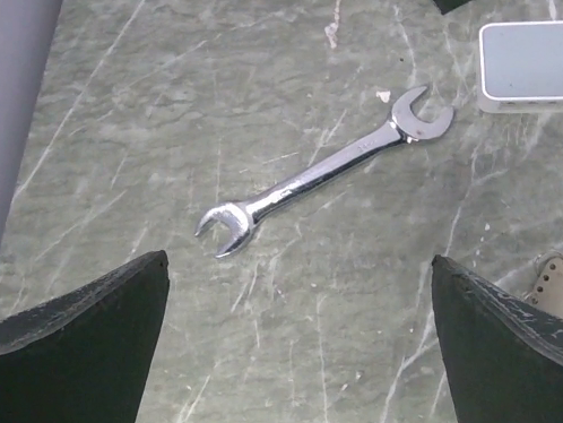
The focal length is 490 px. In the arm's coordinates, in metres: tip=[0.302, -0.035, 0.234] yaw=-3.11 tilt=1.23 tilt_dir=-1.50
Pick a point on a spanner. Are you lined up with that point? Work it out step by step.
Spanner: pixel (405, 129)
Spot straight below the gripper: (342, 331)
Error right in the picture ≈ 0.052 m
Error up in the picture ≈ 0.155 m
Picture right, in the arm's axes = (cos(yaw), sin(yaw)) = (cos(-3.11), sin(-3.11)) = (-1.000, -0.032)
Picture up, in the arm's axes = (-sin(yaw), cos(yaw)) = (0.032, -1.000)
Move = error right × picture right + error up × picture up = 0.052 × (-1.000, -0.032) + 0.155 × (0.032, -1.000) = (-0.047, -0.157) m
Target = tip + move = (0.302, -0.035) + (-0.047, -0.157) = (0.255, -0.192) m
Length of the move = √((-0.047)² + (-0.157)²) = 0.164 m
Lined up (within 0.02 m)? 0.164 ≥ 0.02, so no
